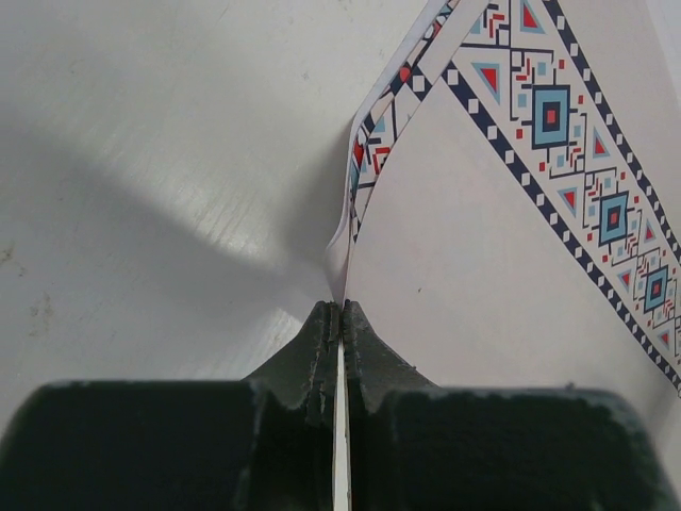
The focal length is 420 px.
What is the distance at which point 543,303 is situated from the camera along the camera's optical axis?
253 millimetres

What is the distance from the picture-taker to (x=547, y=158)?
23.3 centimetres

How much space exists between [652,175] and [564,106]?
0.112m

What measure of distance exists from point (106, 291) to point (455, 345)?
0.166 m

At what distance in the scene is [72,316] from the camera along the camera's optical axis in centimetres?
13.1

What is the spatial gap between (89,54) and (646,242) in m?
0.349

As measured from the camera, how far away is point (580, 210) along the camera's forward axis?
256 mm

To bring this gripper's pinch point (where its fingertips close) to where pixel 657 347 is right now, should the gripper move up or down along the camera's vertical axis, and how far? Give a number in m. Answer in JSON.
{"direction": "down", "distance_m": 0.053}

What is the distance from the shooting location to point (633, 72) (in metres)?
0.260

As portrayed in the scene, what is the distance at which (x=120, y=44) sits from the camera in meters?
0.126

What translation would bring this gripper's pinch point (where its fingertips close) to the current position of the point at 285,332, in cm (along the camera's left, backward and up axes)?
(2.2, -2.0, -1.1)

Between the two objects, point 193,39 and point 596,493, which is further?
point 193,39

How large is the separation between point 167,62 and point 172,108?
0.014 m

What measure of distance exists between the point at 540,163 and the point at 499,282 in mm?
70

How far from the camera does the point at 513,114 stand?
0.215m

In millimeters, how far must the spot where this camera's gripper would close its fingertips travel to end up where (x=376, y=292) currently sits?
43

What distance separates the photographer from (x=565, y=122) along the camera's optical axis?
0.774ft

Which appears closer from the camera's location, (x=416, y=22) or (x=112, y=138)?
(x=112, y=138)

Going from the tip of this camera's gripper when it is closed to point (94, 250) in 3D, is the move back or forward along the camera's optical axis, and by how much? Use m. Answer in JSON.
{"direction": "back", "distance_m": 0.018}

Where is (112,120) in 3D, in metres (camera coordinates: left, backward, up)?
(0.071, -0.128, 0.043)

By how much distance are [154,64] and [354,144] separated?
0.257ft

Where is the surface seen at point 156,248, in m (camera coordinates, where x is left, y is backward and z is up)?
(0.062, -0.140, 0.004)

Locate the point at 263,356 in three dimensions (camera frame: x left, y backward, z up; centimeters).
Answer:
(3.1, -16.6, -3.8)

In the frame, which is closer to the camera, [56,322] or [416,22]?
[56,322]

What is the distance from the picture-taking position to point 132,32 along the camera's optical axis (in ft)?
0.418

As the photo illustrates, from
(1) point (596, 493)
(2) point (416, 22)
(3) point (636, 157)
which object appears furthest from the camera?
(3) point (636, 157)

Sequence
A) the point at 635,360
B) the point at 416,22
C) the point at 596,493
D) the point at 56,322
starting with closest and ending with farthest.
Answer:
the point at 596,493, the point at 56,322, the point at 416,22, the point at 635,360
